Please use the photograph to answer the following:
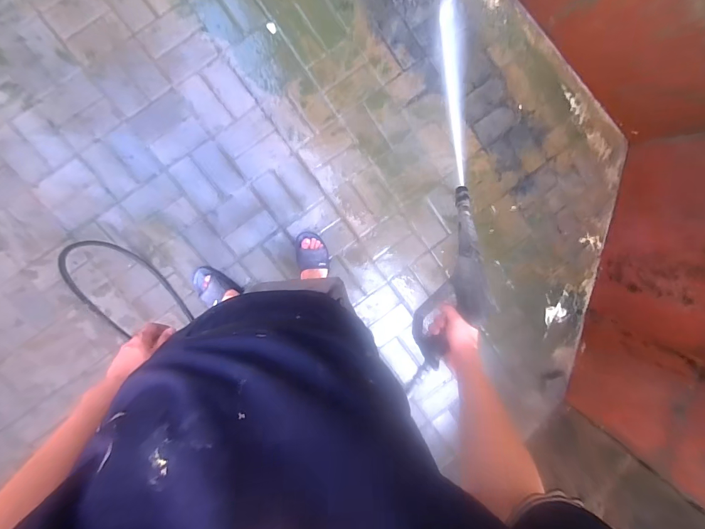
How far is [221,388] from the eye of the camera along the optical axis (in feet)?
1.085

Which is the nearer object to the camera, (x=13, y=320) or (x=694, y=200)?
(x=694, y=200)

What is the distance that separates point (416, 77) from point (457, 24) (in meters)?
0.268

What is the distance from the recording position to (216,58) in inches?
56.61

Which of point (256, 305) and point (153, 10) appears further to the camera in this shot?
point (153, 10)

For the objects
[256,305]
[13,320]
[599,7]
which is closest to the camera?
[256,305]

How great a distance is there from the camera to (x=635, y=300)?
5.087 feet

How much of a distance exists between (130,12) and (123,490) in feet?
5.601

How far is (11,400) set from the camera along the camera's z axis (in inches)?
68.75

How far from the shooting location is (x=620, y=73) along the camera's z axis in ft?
4.741

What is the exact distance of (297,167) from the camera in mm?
1520

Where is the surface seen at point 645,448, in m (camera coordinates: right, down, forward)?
(1.192, 0.747, 1.463)

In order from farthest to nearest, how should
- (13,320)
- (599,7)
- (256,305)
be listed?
(13,320), (599,7), (256,305)

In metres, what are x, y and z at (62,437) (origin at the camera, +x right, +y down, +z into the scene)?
(-0.349, 0.209, 0.490)

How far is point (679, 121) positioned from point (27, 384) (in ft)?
9.355

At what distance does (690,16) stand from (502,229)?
0.910 metres

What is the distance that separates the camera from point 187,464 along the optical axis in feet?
0.902

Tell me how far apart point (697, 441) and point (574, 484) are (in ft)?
1.475

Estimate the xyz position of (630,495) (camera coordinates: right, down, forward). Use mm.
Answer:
(1048, 869, 1365)

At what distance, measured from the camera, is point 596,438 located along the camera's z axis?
1.444 metres

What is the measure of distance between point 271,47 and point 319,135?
0.345m

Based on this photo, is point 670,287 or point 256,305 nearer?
point 256,305

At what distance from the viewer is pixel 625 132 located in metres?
1.616
